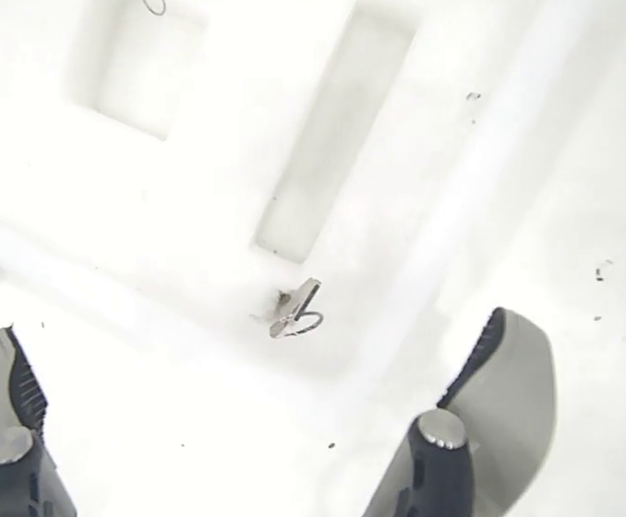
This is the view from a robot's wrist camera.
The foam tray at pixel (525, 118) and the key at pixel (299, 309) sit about 10.5 cm from each other.
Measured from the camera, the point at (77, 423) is 23.6 cm away.
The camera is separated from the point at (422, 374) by 21.8 cm.
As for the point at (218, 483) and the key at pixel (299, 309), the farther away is the point at (218, 483).
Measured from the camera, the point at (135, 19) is 17.2 cm away.
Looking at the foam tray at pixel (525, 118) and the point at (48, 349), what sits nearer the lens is the foam tray at pixel (525, 118).
